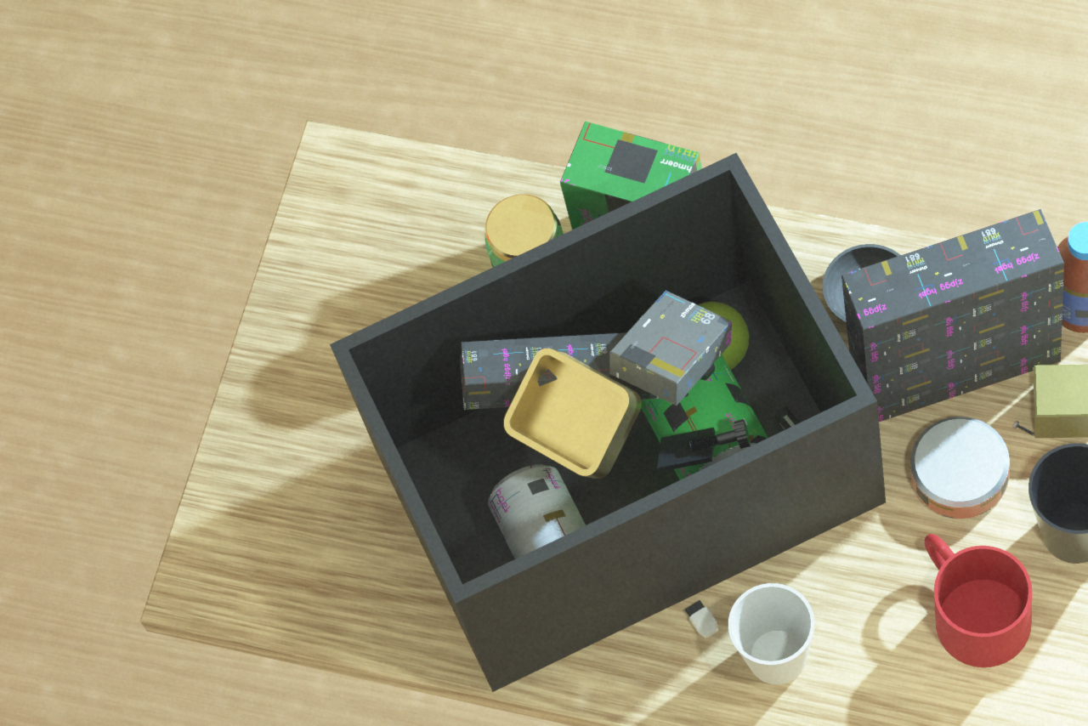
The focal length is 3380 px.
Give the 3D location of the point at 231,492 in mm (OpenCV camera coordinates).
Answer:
(-280, 116, 3027)

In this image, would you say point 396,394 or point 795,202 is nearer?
point 396,394

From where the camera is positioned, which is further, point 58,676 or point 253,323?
point 58,676

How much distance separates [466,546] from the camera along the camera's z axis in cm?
297.4

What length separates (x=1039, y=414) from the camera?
2.908 metres

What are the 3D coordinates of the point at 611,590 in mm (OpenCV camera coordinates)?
(57, 191, 2840)

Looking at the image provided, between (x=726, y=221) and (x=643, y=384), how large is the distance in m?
0.198

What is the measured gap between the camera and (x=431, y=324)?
2851 millimetres

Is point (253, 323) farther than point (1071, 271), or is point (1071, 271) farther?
point (253, 323)

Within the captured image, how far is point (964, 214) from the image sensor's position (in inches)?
151.89

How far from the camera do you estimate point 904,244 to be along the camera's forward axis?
3.046 meters

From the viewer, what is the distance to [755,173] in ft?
12.838

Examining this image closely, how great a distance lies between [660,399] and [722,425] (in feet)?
0.217

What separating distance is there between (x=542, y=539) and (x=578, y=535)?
6.59 inches

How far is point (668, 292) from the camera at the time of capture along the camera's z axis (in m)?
2.856

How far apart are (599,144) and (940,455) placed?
400mm

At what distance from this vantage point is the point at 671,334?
2.822m
